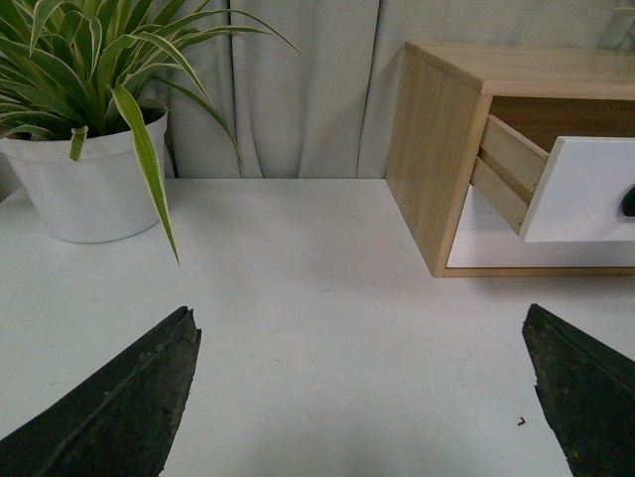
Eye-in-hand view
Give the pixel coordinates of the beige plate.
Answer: no beige plate visible
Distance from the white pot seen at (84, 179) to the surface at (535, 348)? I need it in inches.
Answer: 17.4 inches
